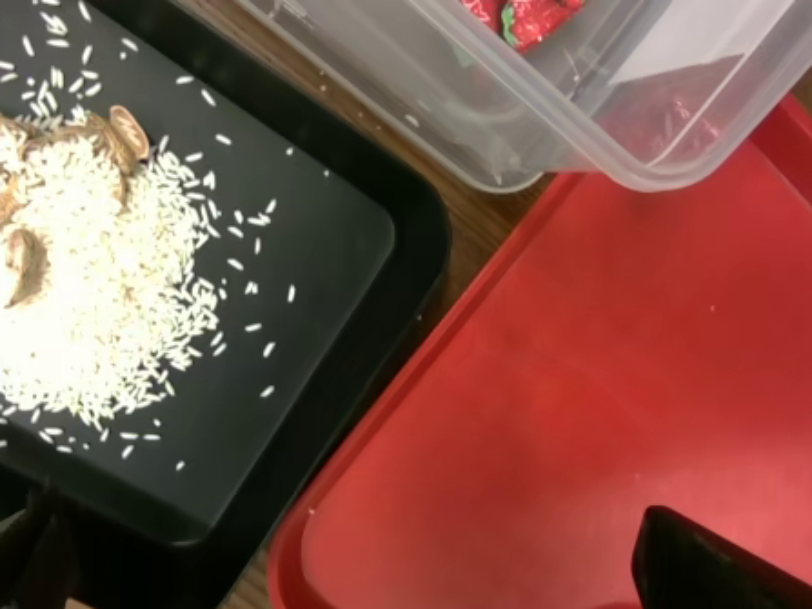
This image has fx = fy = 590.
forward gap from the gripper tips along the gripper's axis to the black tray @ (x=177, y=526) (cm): 11.3
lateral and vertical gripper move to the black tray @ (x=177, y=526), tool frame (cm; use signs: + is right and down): [-7.3, 10.9]
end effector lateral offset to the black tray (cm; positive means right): -7.3
